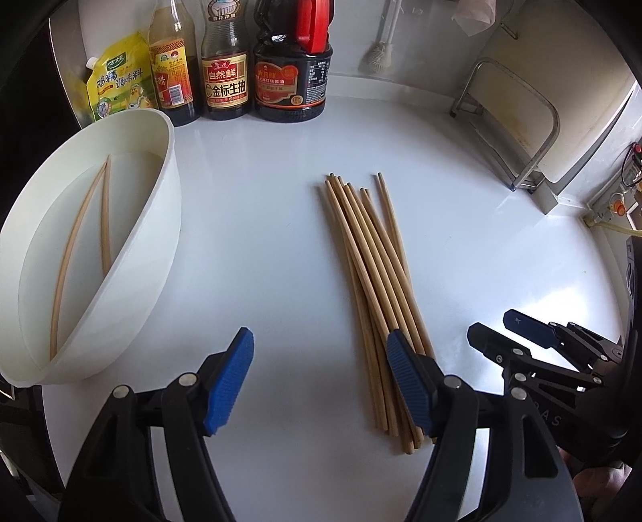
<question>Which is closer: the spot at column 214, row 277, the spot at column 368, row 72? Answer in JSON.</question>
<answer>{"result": "spot at column 214, row 277"}</answer>
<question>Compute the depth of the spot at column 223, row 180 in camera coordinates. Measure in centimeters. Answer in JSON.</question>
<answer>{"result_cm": 22.9}</answer>
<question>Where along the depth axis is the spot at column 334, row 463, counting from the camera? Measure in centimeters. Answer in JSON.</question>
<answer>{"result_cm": 13.2}</answer>
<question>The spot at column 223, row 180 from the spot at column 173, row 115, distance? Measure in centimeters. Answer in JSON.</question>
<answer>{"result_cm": 16.7}</answer>
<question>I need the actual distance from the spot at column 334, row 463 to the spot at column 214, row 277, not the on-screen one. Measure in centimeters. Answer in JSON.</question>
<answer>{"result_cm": 16.8}</answer>
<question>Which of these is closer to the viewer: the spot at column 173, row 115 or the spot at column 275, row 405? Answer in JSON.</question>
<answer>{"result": "spot at column 275, row 405"}</answer>
